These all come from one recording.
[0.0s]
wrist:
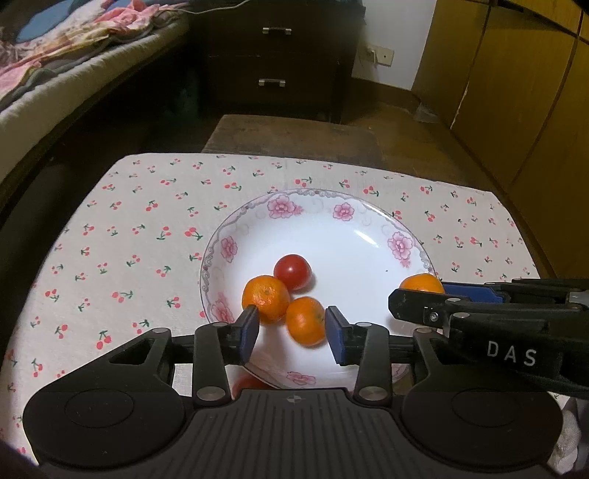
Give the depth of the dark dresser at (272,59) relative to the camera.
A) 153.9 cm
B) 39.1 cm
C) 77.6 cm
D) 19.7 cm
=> C) 77.6 cm
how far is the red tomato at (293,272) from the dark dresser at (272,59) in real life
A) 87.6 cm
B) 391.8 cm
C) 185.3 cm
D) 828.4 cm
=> A) 87.6 cm
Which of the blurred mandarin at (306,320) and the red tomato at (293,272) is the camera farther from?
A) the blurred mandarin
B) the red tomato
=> B) the red tomato
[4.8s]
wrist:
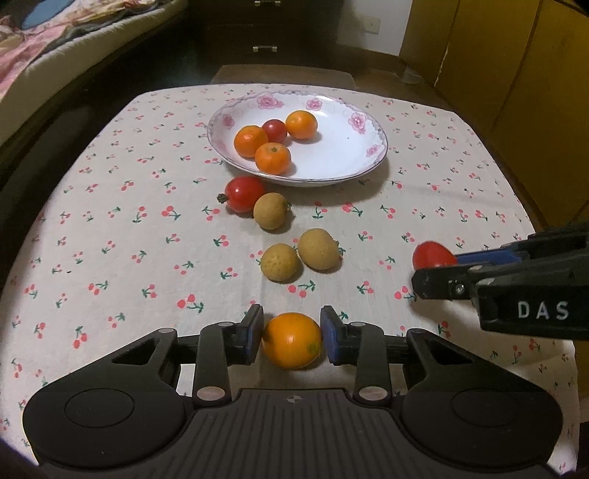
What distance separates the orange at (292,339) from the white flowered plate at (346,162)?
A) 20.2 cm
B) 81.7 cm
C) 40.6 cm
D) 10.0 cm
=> A) 20.2 cm
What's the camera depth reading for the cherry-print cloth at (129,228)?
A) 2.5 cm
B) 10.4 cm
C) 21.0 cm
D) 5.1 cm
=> C) 21.0 cm
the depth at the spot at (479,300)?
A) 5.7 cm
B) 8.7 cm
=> B) 8.7 cm
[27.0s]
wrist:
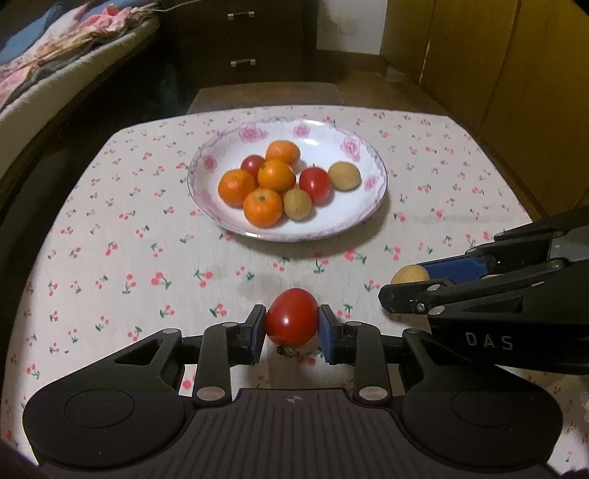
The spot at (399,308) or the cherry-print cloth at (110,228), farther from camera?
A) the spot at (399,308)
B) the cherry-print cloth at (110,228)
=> B) the cherry-print cloth at (110,228)
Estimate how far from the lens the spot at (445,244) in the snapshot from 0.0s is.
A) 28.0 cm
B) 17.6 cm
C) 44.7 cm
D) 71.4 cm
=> A) 28.0 cm
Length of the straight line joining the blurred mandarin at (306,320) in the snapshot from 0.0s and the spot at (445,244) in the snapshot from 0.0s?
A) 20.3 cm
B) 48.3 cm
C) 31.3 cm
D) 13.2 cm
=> A) 20.3 cm
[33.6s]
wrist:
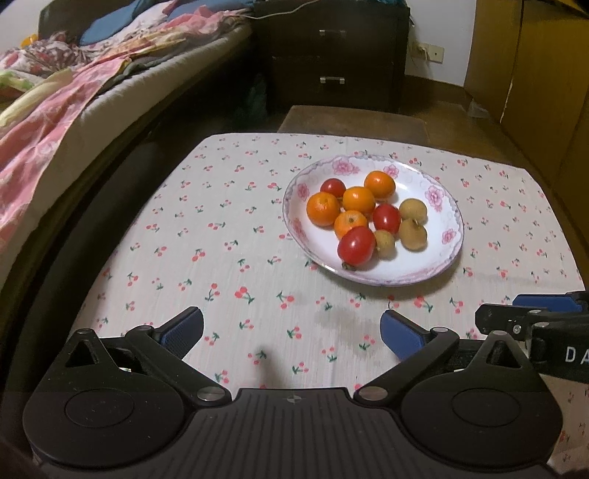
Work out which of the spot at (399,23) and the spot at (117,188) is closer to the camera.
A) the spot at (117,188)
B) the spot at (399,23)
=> A) the spot at (117,188)
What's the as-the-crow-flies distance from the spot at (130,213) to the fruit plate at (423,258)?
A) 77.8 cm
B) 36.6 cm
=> B) 36.6 cm
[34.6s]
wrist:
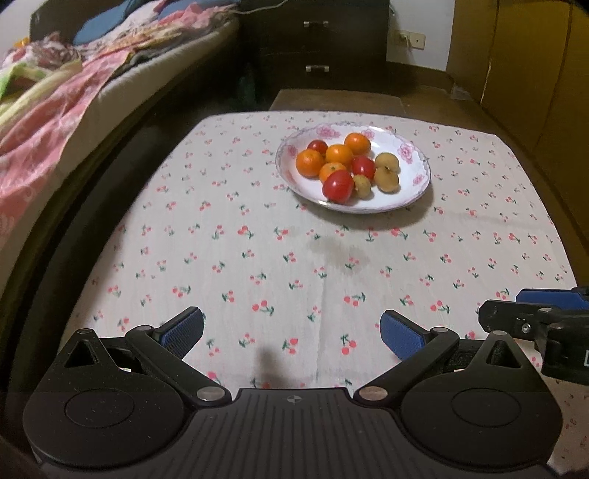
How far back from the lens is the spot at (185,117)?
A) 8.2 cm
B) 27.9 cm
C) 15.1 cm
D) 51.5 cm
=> D) 51.5 cm
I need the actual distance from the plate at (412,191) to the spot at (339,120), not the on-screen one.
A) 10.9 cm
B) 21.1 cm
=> B) 21.1 cm
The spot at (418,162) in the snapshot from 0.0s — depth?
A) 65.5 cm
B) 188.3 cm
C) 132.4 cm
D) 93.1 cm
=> D) 93.1 cm
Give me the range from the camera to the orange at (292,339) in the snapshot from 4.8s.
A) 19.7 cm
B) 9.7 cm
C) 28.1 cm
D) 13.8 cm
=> D) 13.8 cm
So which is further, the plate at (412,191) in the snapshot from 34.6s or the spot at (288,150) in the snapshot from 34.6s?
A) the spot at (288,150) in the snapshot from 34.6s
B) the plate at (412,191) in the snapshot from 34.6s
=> A) the spot at (288,150) in the snapshot from 34.6s
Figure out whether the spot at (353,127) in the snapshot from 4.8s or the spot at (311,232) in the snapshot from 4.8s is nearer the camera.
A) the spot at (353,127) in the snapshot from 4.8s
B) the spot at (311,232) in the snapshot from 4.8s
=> B) the spot at (311,232) in the snapshot from 4.8s
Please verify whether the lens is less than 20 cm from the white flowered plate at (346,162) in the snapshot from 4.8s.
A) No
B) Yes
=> A) No
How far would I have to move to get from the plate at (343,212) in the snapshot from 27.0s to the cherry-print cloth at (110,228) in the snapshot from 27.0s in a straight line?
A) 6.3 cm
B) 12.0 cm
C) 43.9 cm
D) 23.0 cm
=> D) 23.0 cm
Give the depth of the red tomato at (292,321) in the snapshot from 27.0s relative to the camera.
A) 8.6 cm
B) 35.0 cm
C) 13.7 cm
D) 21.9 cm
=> C) 13.7 cm
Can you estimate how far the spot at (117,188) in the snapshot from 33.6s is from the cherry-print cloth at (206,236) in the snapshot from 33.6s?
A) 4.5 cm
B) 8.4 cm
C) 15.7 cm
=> C) 15.7 cm
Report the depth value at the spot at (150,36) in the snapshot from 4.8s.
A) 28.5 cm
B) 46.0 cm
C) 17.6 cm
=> B) 46.0 cm
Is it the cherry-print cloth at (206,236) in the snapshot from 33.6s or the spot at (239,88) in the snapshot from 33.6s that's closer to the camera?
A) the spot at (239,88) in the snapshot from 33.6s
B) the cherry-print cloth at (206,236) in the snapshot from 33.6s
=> B) the cherry-print cloth at (206,236) in the snapshot from 33.6s
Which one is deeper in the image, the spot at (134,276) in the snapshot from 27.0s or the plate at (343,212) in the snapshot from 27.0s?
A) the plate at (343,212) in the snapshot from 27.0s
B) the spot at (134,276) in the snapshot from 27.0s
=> A) the plate at (343,212) in the snapshot from 27.0s
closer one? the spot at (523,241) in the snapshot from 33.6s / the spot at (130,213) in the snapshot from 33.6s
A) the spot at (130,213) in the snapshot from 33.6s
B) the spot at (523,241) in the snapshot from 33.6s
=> B) the spot at (523,241) in the snapshot from 33.6s
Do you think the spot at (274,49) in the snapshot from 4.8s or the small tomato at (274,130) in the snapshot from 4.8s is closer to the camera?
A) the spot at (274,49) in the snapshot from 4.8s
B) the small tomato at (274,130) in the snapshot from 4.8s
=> B) the small tomato at (274,130) in the snapshot from 4.8s
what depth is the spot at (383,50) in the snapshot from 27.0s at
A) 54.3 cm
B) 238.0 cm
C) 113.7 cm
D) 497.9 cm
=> C) 113.7 cm
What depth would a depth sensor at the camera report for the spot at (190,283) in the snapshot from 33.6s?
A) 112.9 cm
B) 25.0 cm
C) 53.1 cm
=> B) 25.0 cm
